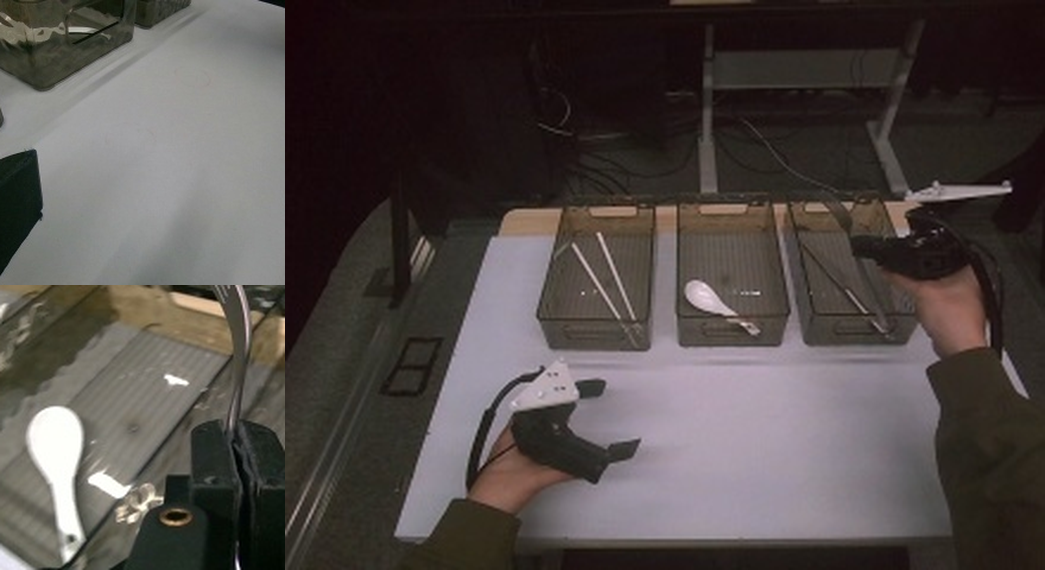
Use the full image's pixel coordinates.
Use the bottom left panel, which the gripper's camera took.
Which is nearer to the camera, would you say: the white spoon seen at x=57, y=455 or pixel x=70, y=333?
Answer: The nearer one is the white spoon seen at x=57, y=455.
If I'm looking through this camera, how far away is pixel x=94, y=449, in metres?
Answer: Around 0.334 m.
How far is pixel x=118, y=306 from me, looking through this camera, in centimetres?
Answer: The depth is 42.7 cm.
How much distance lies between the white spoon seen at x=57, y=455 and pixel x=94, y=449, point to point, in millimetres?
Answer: roughly 31 mm
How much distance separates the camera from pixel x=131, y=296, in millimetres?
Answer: 409 mm or so.
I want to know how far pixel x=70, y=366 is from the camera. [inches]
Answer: That's 16.1 in.
